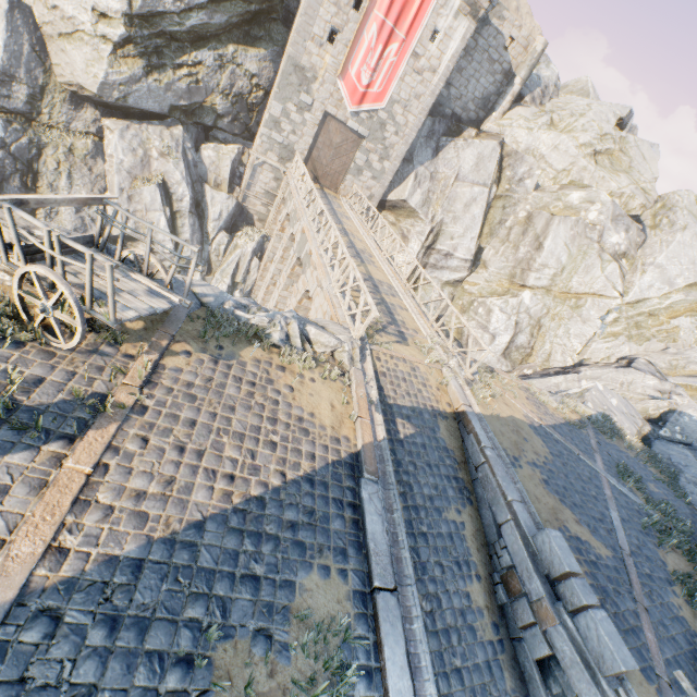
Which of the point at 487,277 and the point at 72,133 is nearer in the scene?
the point at 72,133

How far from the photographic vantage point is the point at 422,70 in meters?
21.0

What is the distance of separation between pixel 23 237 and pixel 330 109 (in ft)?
67.7

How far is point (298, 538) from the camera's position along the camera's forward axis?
4.75 metres

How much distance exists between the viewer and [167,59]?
18.4 m

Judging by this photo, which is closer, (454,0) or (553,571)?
(553,571)

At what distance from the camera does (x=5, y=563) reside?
10.4 feet

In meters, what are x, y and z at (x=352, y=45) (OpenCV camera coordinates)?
(0.21, -16.97, 19.50)

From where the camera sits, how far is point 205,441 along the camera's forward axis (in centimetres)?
516

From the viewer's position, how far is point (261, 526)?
4.63 meters

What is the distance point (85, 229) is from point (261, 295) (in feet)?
32.8

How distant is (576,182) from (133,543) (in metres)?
31.6

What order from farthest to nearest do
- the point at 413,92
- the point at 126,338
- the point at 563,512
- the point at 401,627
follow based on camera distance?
the point at 413,92, the point at 563,512, the point at 126,338, the point at 401,627

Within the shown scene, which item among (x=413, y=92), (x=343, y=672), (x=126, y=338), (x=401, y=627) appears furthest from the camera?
(x=413, y=92)

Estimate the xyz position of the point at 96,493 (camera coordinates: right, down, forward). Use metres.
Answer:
(-2.89, 1.66, 3.99)

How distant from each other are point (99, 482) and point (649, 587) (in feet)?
36.4

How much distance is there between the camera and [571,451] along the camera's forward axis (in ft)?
37.2

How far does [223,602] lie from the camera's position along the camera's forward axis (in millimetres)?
3807

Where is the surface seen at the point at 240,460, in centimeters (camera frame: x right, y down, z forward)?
(-162, 167, 521)

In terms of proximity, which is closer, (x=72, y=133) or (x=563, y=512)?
(x=563, y=512)

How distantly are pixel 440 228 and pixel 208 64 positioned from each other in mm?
17582

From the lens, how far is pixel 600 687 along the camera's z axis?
5.26 m

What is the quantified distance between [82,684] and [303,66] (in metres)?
25.2
